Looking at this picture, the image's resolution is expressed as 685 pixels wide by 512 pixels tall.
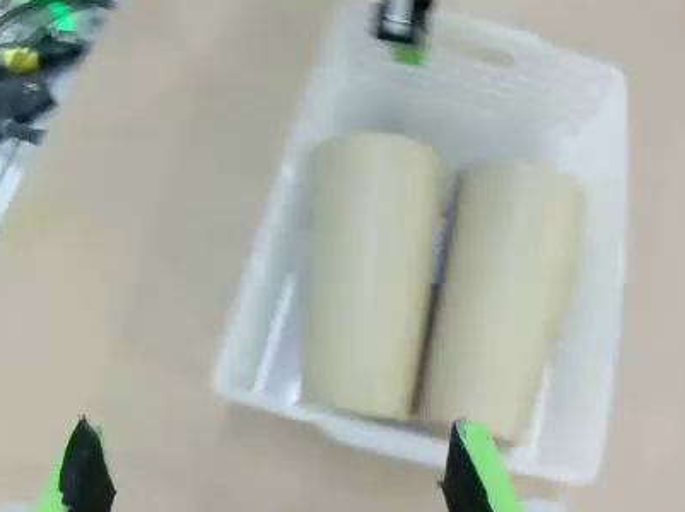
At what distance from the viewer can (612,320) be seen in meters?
0.328

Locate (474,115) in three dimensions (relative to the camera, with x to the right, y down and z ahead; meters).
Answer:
(0.106, -0.111, 0.479)

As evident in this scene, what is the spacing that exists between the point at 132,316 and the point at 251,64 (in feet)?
0.752

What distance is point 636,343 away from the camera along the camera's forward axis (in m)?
0.409

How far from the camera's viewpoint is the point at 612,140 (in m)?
0.387

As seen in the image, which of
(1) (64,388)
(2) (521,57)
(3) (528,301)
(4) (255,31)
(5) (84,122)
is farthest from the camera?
(4) (255,31)

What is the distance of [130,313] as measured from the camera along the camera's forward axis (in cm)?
39.6

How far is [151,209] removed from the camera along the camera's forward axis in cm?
42.9

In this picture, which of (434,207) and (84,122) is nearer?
(434,207)

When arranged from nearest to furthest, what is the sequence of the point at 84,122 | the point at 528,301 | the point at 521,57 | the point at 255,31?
the point at 528,301, the point at 521,57, the point at 84,122, the point at 255,31

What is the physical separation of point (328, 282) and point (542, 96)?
24.1 centimetres

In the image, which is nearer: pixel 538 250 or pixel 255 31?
pixel 538 250

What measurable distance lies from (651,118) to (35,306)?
1.710 ft

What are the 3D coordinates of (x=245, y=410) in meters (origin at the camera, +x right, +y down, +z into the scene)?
(-0.060, 0.097, 0.376)

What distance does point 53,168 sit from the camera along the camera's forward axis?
0.439m

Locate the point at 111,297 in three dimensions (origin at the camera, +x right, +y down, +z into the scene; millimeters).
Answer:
(-156, 29, 400)

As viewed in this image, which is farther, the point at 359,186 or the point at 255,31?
the point at 255,31

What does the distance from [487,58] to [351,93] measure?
114 millimetres

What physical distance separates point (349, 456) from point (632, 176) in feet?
1.030

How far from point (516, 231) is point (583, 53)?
28.1 cm

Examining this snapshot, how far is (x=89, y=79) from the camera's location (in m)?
0.476

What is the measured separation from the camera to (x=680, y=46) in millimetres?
536

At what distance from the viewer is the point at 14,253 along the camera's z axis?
407 millimetres
